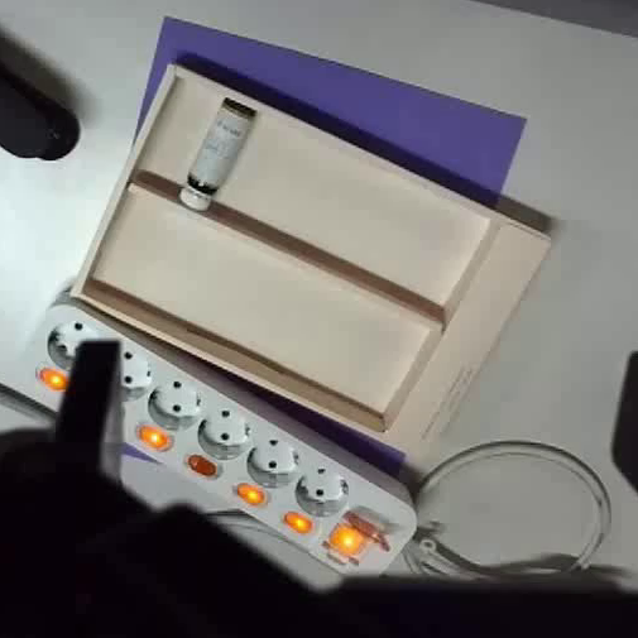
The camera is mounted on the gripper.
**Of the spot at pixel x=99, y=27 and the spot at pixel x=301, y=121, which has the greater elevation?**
the spot at pixel x=301, y=121

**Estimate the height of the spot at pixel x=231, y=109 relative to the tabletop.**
15 millimetres

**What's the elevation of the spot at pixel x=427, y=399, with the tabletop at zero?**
25 millimetres

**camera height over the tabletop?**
652 millimetres

